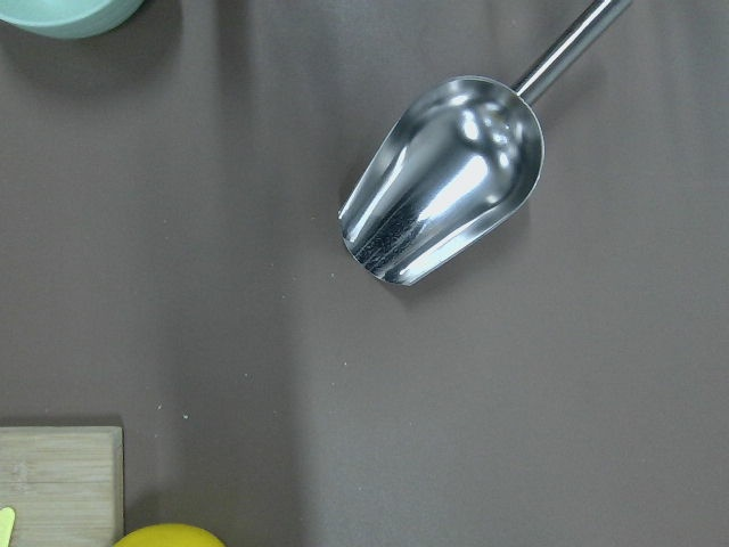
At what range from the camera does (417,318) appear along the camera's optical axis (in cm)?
37.2

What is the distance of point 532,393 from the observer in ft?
1.213

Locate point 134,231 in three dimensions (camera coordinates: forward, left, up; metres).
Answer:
(0.375, 0.165, 0.028)

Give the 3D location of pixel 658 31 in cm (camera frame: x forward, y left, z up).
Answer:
(38.0, -21.2, 17.4)

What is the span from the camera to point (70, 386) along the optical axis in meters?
0.371

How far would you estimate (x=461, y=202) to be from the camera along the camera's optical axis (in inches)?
13.74

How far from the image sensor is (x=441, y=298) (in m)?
0.373

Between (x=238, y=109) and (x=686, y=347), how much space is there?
1.181 ft

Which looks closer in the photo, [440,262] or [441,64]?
[440,262]

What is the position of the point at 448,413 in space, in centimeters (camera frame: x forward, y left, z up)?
(37.0, -5.8, -9.9)

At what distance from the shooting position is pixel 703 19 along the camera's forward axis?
14.98 inches

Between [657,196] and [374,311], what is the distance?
218 mm

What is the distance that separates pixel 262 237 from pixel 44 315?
16.4 cm

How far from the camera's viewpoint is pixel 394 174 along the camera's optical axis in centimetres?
35.1

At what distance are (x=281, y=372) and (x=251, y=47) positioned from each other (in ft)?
0.770

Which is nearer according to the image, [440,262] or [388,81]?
[440,262]

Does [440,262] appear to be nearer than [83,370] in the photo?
Yes

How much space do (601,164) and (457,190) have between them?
0.372 feet

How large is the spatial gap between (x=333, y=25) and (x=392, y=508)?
0.347 m

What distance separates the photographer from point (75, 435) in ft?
1.170

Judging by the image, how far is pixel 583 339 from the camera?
37.1cm
